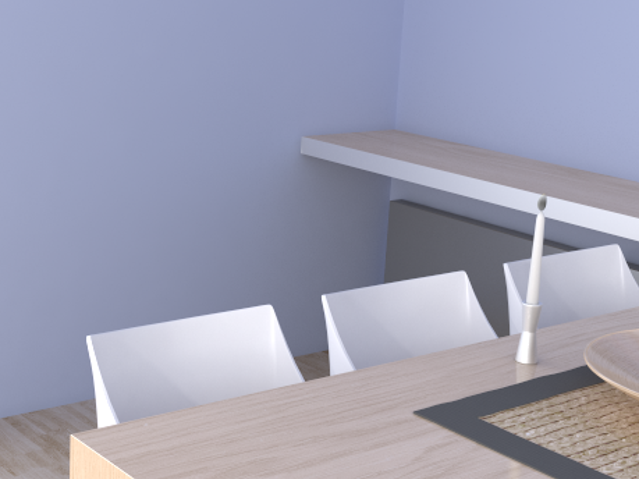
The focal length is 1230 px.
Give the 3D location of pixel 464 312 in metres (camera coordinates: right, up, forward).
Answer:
(0.34, -0.17, 2.92)

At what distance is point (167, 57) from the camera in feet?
13.1

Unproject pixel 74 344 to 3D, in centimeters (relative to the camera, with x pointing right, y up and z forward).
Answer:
(-80, -34, 401)

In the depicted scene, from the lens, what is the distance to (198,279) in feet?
14.0

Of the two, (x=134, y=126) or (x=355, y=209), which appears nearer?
(x=134, y=126)

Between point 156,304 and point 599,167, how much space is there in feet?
5.01

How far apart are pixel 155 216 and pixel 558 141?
1.36 metres

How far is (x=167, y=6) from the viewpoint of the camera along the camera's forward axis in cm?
395

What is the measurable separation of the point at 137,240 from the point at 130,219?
0.26ft

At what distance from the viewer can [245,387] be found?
8.37ft

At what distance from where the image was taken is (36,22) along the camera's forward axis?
12.0 feet

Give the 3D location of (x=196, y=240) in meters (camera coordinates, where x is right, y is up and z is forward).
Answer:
(-0.42, 0.00, 4.24)

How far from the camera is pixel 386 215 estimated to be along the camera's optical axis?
15.8ft

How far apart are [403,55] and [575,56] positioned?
31.4 inches

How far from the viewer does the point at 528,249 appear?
4.19 metres

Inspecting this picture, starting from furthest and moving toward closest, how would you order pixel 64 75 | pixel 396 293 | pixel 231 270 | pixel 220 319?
pixel 231 270
pixel 64 75
pixel 396 293
pixel 220 319

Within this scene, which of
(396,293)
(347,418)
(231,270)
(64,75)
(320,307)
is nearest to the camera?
(347,418)

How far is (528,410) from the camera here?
227 cm

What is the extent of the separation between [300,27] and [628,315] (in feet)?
6.09

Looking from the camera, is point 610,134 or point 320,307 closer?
point 610,134

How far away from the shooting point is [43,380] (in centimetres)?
396

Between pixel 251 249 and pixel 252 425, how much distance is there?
231 centimetres

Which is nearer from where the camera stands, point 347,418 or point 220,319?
point 347,418
